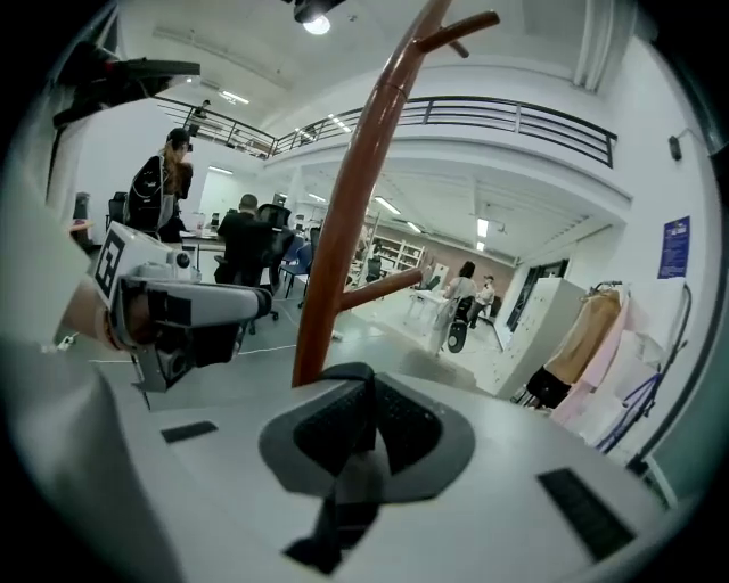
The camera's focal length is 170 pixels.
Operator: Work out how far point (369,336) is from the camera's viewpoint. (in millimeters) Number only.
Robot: 2419
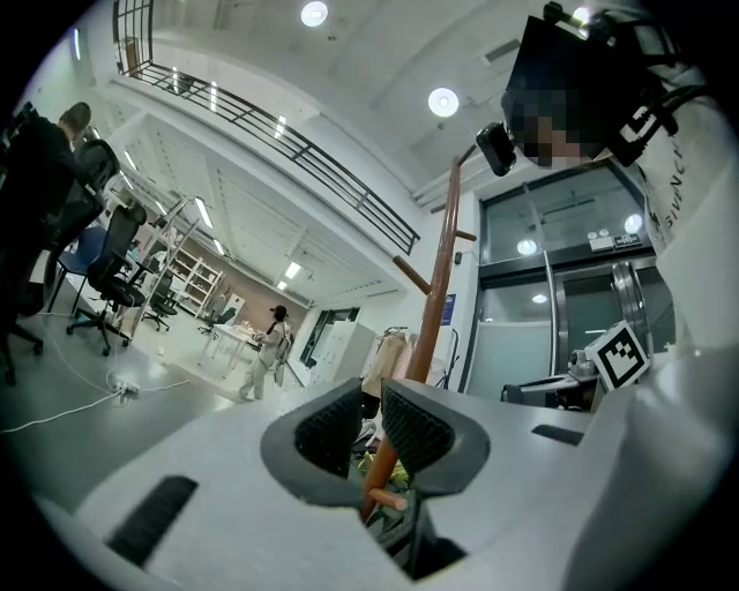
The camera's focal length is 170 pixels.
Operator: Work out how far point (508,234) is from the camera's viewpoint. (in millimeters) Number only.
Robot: 2359
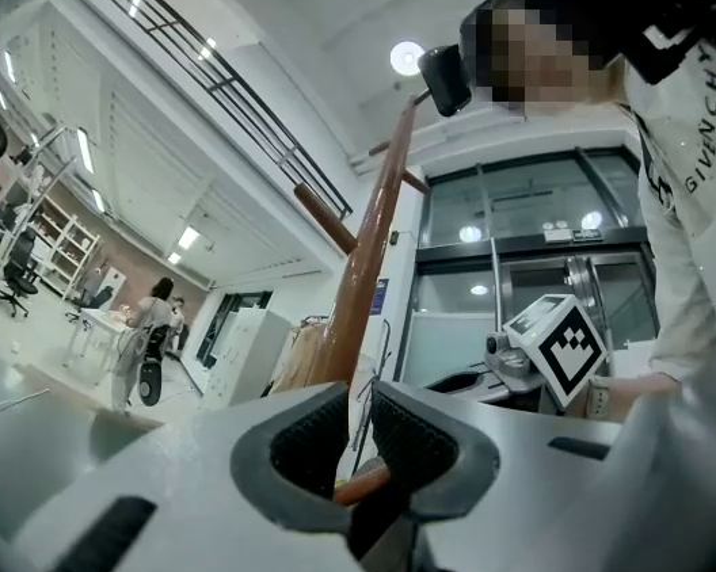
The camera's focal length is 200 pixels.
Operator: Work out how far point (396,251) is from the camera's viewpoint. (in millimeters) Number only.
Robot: 2560
